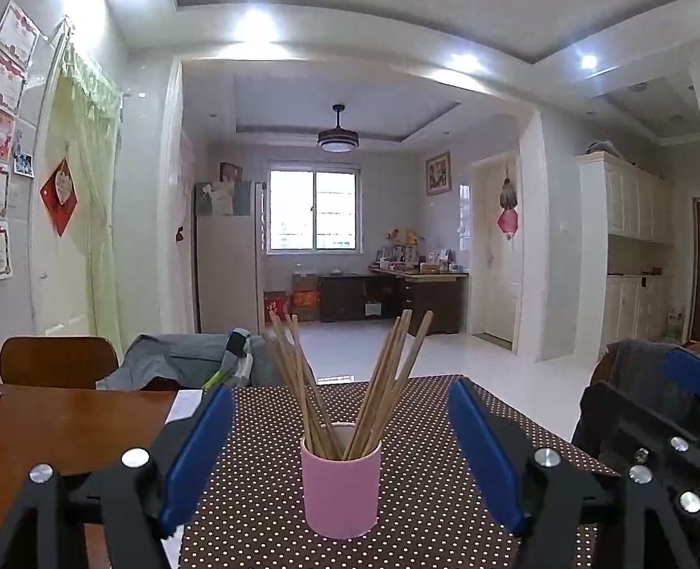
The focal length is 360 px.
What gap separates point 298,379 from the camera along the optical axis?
0.347 m

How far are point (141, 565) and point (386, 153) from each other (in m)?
5.514

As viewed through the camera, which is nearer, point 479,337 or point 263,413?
point 263,413

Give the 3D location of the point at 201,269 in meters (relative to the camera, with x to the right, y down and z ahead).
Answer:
(-1.558, -0.164, 3.523)

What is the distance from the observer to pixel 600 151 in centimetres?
265.3

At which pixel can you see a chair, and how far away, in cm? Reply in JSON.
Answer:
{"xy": [59, 361], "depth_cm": 71.1}

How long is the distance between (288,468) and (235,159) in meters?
4.862

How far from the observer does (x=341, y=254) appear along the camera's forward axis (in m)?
5.160

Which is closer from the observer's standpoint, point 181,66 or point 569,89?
point 181,66

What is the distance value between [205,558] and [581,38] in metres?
3.121

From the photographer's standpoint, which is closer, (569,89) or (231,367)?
(231,367)

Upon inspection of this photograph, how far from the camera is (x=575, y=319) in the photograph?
2.987 meters

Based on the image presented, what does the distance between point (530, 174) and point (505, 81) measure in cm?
90.7

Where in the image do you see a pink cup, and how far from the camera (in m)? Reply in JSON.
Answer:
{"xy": [341, 488], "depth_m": 0.295}

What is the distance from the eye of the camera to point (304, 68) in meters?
2.315

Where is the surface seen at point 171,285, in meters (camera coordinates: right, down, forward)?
(-1.233, -0.001, 2.250)

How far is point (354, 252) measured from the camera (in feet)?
17.040

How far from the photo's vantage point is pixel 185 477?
2.76 inches

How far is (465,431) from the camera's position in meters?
0.094
